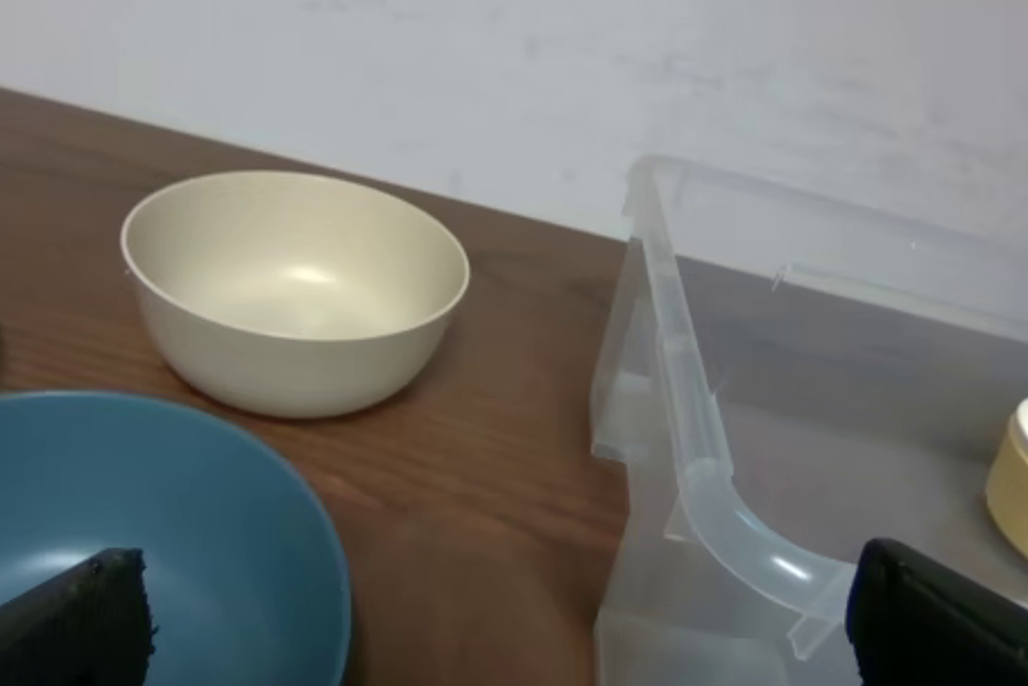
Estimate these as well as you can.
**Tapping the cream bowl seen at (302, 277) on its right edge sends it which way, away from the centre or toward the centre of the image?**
away from the centre

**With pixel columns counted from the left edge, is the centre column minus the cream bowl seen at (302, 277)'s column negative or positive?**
positive

